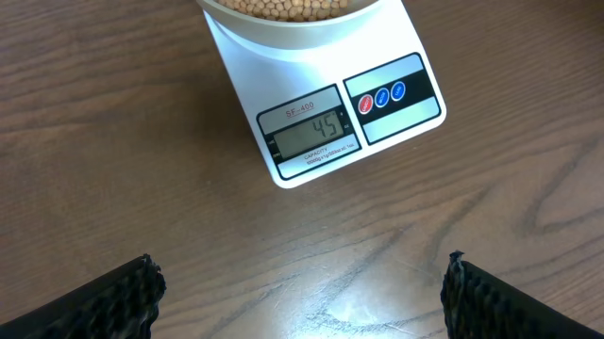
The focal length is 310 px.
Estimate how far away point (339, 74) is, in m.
0.238
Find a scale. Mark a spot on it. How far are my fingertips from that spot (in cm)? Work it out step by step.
Where the fingertips would meet: pixel (301, 278), depth ~ 9.5 cm
Scale: pixel (341, 98), depth ~ 23.7 cm
Ahead = object depth - fingertip depth = 23.7 - 9.5 = 14.2 cm
Right of the fingertips ~ 3.0 cm
Down from the fingertips ~ -8.9 cm
Straight-line distance = sqrt(ahead**2 + right**2 + down**2) = sqrt(14.2**2 + 3.0**2 + (-8.9)**2) = 17.0 cm
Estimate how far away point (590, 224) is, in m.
0.258
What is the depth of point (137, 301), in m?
0.088
